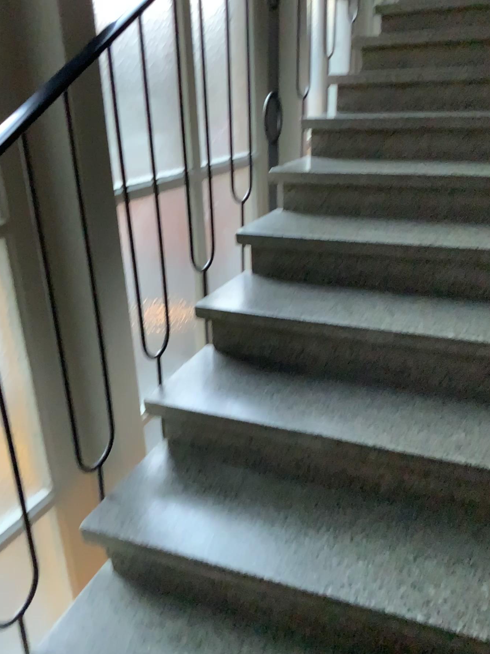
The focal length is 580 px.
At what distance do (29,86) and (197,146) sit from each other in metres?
0.99

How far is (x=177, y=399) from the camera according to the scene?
1572 millimetres

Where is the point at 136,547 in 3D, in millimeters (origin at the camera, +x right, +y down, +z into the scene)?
(-243, 495, 1316)

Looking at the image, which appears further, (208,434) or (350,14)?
(350,14)

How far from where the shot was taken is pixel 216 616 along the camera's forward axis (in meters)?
1.31

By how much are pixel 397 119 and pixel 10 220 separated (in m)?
1.60

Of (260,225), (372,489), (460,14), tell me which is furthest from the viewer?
(460,14)

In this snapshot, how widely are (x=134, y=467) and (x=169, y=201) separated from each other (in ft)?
3.59

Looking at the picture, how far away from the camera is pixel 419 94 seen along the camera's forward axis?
2426 mm

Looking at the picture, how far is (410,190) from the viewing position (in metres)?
2.02

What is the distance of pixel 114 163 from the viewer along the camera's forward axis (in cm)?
170

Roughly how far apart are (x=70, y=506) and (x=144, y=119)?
144cm

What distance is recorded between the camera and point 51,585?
1970mm

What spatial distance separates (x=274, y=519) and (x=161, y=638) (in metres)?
0.35

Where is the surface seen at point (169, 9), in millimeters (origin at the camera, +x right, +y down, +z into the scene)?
(-289, -1220, 2223)

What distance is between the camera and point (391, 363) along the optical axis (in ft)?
5.24

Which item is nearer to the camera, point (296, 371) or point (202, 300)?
point (296, 371)

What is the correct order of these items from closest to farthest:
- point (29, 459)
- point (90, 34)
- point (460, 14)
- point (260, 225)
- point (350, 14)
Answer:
1. point (90, 34)
2. point (29, 459)
3. point (260, 225)
4. point (460, 14)
5. point (350, 14)

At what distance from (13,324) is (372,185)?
1.30 metres

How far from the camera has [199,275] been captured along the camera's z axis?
2.57 m

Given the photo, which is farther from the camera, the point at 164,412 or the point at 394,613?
the point at 164,412

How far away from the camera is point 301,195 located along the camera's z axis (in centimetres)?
219

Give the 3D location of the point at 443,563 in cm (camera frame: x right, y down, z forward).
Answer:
(41, 49, 122)
